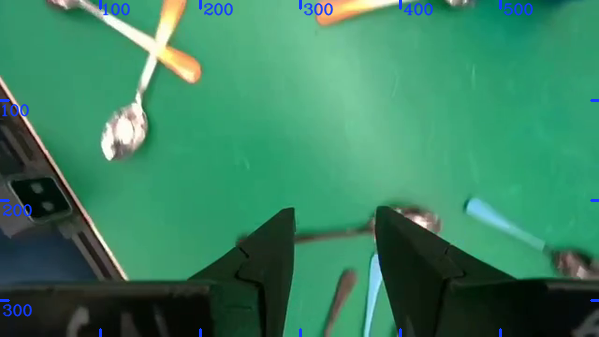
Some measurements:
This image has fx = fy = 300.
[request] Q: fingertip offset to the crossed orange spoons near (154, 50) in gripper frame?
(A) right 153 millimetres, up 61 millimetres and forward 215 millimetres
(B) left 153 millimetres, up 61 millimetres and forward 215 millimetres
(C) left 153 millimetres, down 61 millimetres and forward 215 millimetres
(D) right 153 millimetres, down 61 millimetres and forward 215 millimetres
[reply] B
